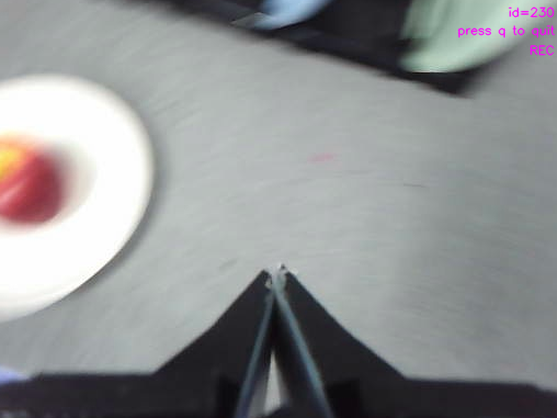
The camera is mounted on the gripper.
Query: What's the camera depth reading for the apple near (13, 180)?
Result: About 36.1 cm
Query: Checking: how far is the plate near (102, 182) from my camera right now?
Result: About 42.8 cm
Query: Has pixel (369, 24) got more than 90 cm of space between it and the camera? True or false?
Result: False
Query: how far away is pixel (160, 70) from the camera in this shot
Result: About 48.1 cm
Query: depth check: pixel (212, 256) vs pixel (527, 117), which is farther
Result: Pixel (527, 117)
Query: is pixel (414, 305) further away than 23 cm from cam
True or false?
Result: True
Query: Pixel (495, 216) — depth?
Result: About 45.1 cm
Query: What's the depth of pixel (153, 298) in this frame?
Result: About 40.4 cm
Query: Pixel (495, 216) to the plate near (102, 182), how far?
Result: About 35.1 cm
